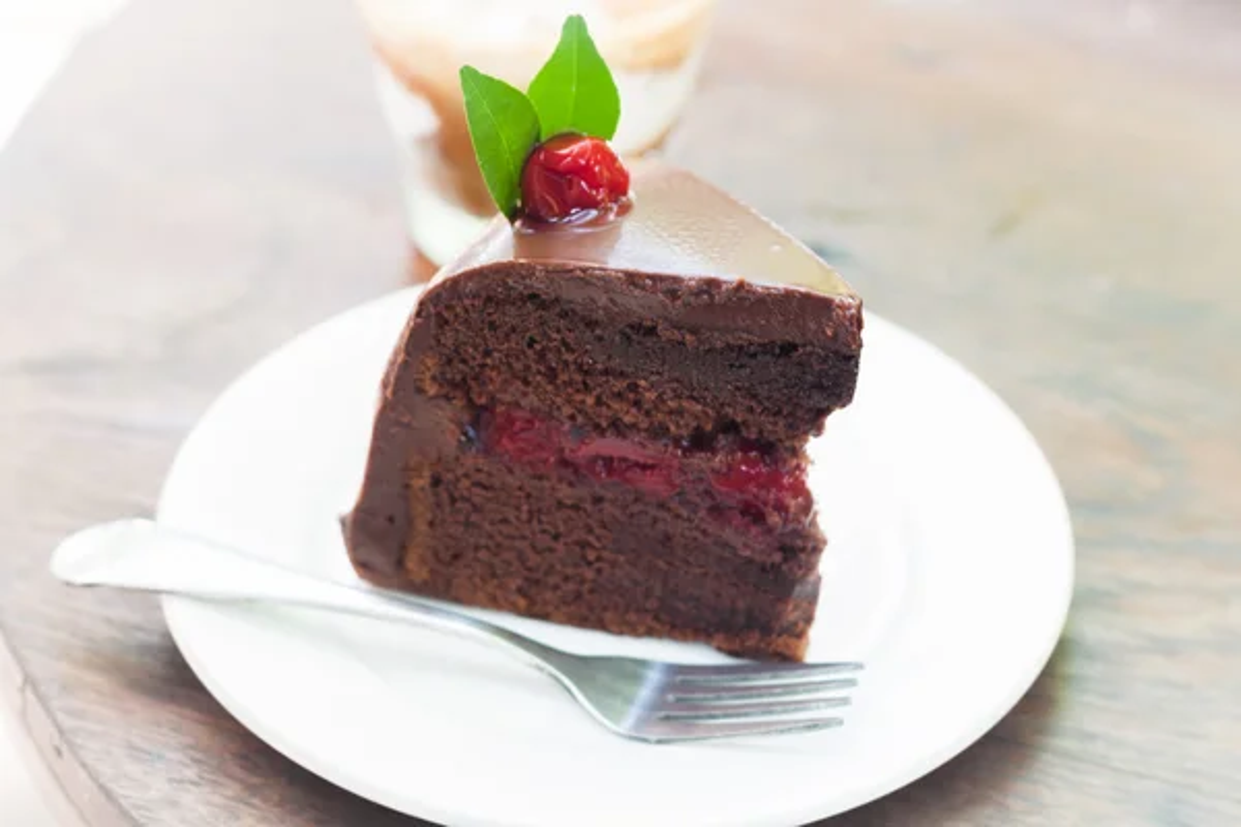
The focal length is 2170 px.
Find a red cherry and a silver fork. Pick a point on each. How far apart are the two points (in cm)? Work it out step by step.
Red cherry: at (571, 178), depth ~ 41.3 cm
Silver fork: at (586, 675), depth ~ 40.0 cm
Gap in the image plane ~ 9.3 cm
Depth gap = 41.3 - 40.0 = 1.3 cm
Total distance = sqrt(gap in the image plane**2 + depth gap**2) = sqrt(9.3**2 + 1.3**2) = 9.4 cm
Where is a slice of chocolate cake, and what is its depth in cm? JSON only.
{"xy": [607, 389], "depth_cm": 41.4}
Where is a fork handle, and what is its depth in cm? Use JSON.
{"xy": [251, 582], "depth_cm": 40.0}
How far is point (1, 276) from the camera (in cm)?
51.8
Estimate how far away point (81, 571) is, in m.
0.403
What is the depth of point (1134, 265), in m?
0.551
